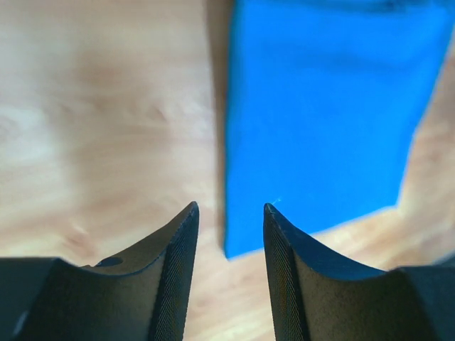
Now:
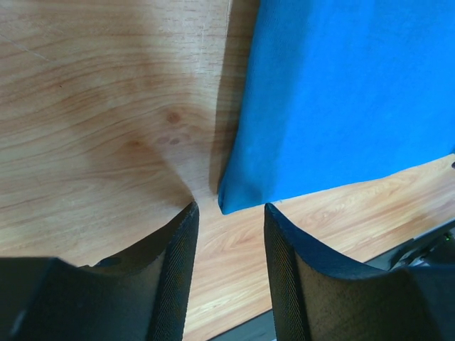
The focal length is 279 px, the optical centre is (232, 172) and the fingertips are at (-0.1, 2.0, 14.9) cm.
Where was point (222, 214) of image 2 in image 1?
[227, 260]
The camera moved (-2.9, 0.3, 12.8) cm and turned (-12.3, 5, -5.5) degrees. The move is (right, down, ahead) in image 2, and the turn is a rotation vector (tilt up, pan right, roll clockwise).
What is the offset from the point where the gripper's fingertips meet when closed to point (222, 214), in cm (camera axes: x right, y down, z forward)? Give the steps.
In image 1: (227, 260)
Lens distortion: small
With the camera's turn undone = (227, 260) rotated by (12.3, -5, 5.5) degrees = (198, 196)
Shift in x = 198 - 222 = -24 px
Pixels from centre = 198 - 232 = -34 px
Depth = (focal length · move right - pixels from centre · move ahead) / shift = (279 · (-2.9) - (-34) · 12.8) / (-24) = (-809.1 - (-435.2)) / (-24) = -373.9 / (-24) = 15.6 cm
Right of the camera = (x - centre x) · depth / focal length = (222 - 232) · 15.6 / 279 = -0.6 cm
Down from the camera = (y - centre y) · depth / focal length = (214 - 172) · 15.6 / 279 = 2.3 cm
Offset = (right, down, depth) - fingertips = (-0.6, 2.3, 15.6) - (-0.1, 2.0, 14.9) = (-0.5, 0.3, 0.7) cm
Would the fingertips close on that exact spot? yes
